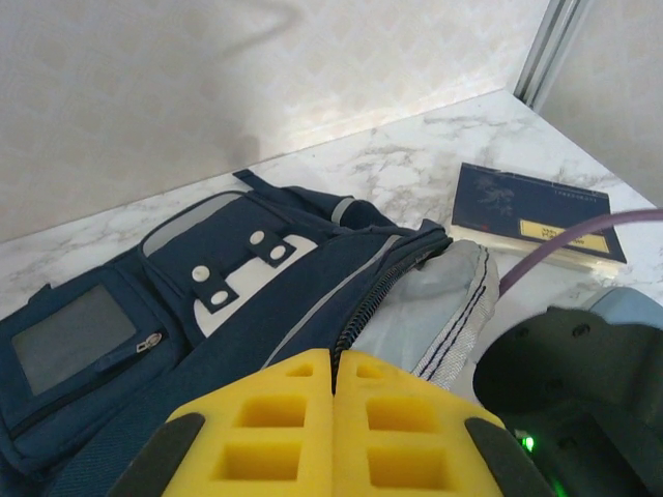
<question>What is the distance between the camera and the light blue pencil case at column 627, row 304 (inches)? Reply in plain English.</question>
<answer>Roughly 14.9 inches.</answer>
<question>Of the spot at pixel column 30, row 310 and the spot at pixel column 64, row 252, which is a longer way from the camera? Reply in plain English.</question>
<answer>The spot at pixel column 64, row 252 is further away.</answer>
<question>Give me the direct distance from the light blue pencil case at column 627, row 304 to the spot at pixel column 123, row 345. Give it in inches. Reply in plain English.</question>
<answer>That's roughly 17.6 inches.</answer>
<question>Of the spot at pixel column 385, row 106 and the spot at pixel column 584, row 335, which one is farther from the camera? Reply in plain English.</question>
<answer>It would be the spot at pixel column 385, row 106.</answer>
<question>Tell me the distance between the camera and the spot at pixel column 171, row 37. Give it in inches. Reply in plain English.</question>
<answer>Maybe 14.9 inches.</answer>
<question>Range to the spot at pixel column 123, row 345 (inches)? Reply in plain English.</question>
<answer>Around 12.5 inches.</answer>
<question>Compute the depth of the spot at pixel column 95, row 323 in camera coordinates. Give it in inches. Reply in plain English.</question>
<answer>I'd say 13.1 inches.</answer>
